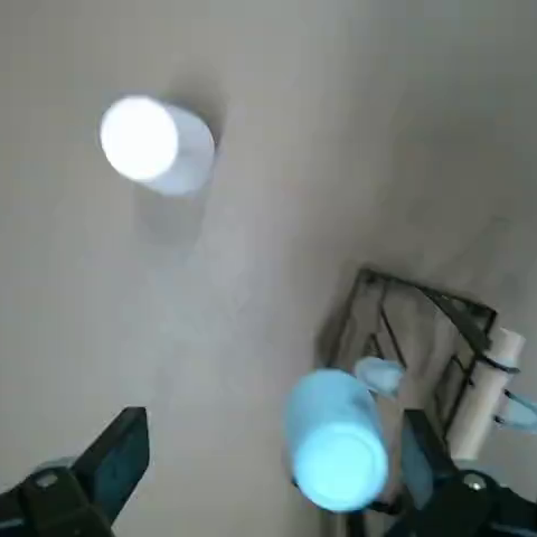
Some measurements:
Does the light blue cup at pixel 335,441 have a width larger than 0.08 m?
no
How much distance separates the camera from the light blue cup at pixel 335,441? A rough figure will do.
Depth: 7 in.
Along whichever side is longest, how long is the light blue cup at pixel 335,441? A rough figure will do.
3 in or so.
